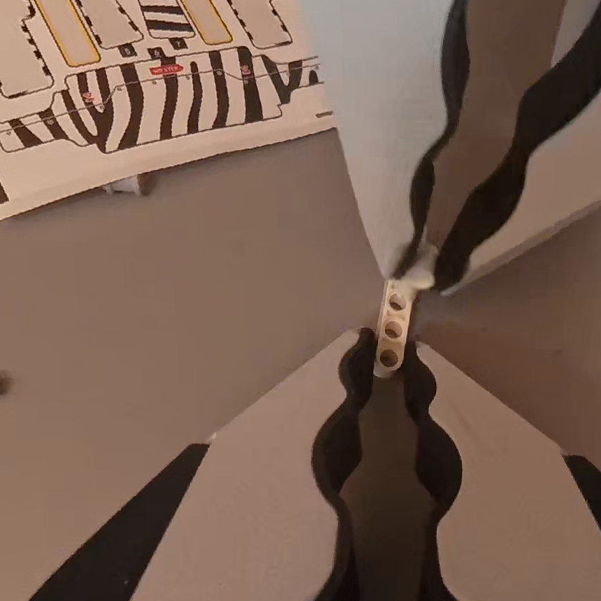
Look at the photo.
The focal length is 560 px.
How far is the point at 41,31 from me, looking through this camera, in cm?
Roughly 17.5 centimeters from the viewpoint.
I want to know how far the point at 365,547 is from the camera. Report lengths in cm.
13.1 centimeters from the camera.
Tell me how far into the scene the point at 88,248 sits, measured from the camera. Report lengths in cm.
15.6 centimeters from the camera.
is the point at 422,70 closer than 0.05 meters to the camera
no
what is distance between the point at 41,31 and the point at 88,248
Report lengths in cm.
Roughly 6.0 centimeters.
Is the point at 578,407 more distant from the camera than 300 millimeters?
no
